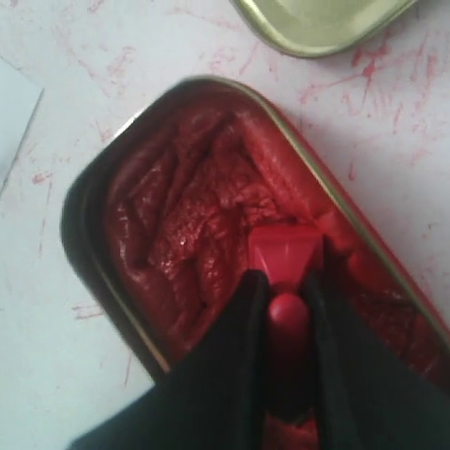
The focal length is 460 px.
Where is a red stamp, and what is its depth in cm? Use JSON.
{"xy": [284, 251], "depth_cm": 11.0}
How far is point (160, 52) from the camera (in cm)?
16.2
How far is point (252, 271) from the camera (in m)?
0.116
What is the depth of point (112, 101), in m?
0.168
